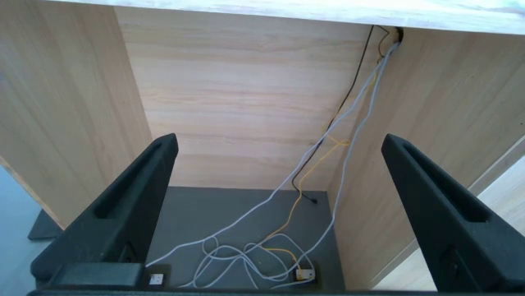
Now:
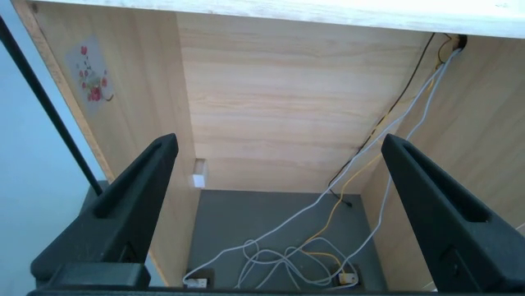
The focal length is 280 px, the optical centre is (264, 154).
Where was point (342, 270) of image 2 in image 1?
[298, 266]
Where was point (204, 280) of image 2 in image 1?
[160, 276]
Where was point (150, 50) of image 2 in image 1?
[70, 42]
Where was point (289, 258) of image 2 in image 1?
[247, 254]
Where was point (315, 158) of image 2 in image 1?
[275, 154]
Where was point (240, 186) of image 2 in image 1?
[205, 182]
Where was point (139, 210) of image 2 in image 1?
on the gripper
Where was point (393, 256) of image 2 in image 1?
[349, 251]
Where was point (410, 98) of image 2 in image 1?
[359, 93]
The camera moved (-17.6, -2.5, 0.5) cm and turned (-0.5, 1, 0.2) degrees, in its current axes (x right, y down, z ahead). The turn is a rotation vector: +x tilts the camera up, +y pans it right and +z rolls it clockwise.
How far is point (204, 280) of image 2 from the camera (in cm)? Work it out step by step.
Same point in image 1: (160, 276)
Lens distortion: small
Corrected for the turn = (160, 276) rotated by (0.5, -1, -0.2) degrees = (155, 274)
Parallax in x = 155 - 204 = -49 px
Pixels from centre = 155 - 264 = -109 px
Depth = (focal length × move right - pixels from centre × move ahead) / parallax = (280 × (-17.6) - (-109) × 0.5) / (-49) = (-4928 - (-54.5)) / (-49) = -4873.5 / (-49) = 99.5 cm
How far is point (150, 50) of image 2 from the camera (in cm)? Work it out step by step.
Same point in image 1: (70, 42)
Lens distortion: small
Corrected for the turn = (70, 42) rotated by (0.5, -1, -0.2) degrees = (62, 38)
Parallax in x = 62 - 150 = -88 px
Pixels from centre = 62 - 264 = -202 px
Depth = (focal length × move right - pixels from centre × move ahead) / parallax = (280 × (-17.6) - (-202) × 0.5) / (-88) = (-4928 - (-101)) / (-88) = -4827 / (-88) = 54.9 cm
